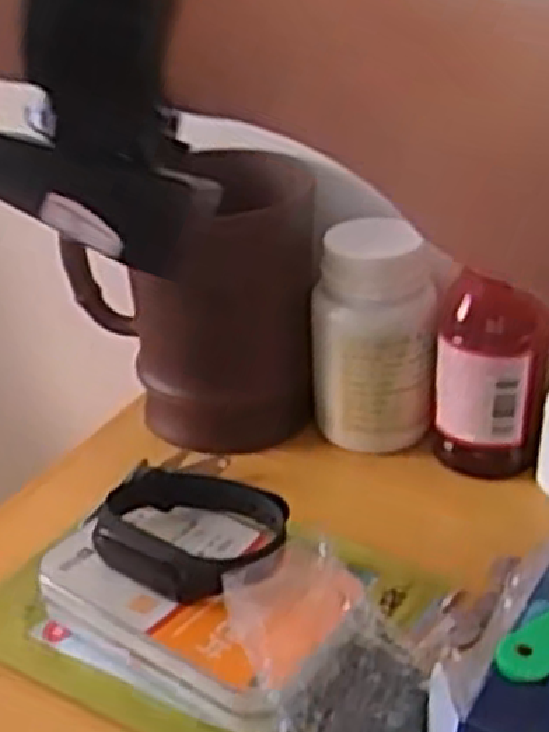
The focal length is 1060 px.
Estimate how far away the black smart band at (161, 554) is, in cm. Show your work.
Edges: (92, 535), (287, 535)
Actual size ~ 6.8 cm
Apparent size = 287 - 92 = 195 px
Depth = focal length * actual size / apparent size = 1060 * 6.8 / 195 = 37.0 cm
